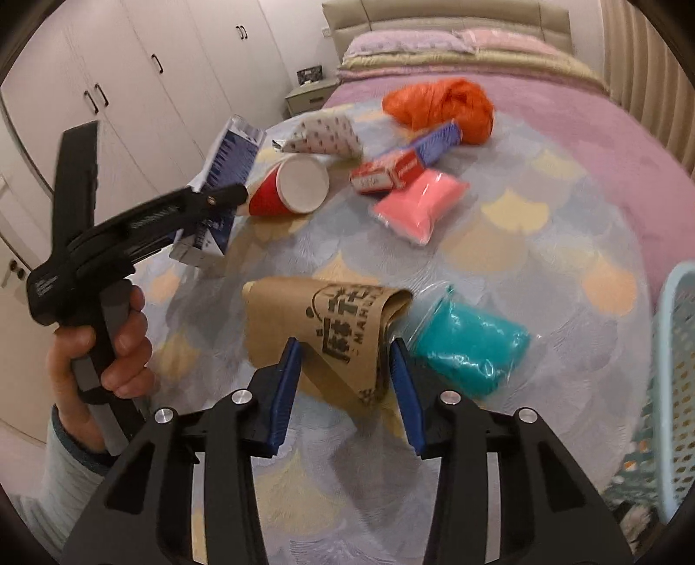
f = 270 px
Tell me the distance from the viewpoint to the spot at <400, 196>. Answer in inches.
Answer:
~6.7in.
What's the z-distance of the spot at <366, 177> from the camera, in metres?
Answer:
~0.187m.
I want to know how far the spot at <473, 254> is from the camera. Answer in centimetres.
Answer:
~15.7cm.
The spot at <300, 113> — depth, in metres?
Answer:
~1.757m.
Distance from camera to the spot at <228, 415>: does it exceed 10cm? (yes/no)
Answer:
No.
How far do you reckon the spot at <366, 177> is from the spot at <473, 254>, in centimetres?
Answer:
~9.4cm.
